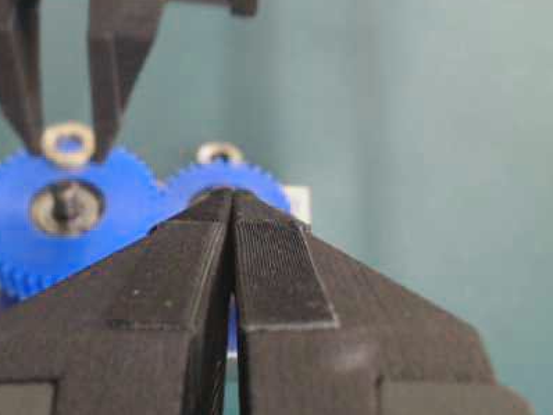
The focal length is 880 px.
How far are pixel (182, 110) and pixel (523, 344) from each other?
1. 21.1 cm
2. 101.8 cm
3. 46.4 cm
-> 1. 21.1 cm
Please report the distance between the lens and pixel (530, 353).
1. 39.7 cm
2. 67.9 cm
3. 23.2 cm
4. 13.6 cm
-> 1. 39.7 cm
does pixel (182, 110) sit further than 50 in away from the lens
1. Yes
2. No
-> 2. No
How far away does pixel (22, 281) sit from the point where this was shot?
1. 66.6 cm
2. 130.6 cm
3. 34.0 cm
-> 3. 34.0 cm
